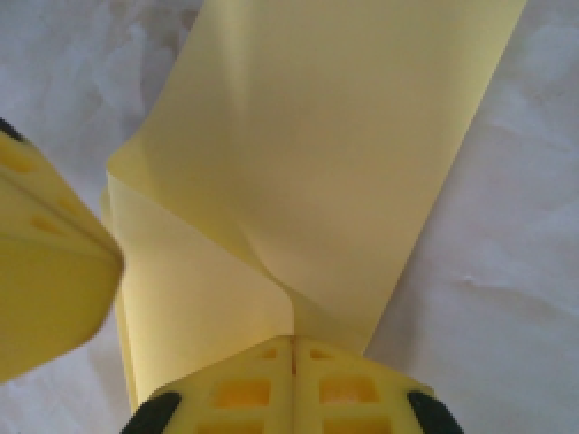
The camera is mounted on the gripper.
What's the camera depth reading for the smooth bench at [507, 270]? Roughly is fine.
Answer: 0.08 meters
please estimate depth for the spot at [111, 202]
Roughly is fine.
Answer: 0.12 meters
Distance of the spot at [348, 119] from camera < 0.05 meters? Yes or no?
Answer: no
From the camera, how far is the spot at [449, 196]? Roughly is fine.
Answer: 0.09 meters
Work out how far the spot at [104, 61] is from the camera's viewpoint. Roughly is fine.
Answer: 0.14 meters
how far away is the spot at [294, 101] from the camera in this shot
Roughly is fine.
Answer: 0.11 meters
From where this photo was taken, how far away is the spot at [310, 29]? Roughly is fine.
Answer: 0.11 meters
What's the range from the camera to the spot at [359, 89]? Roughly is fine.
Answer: 0.10 meters
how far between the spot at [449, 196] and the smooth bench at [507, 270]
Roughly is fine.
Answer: 0.02 meters
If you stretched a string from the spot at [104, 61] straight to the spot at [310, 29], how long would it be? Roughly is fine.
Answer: 0.08 meters
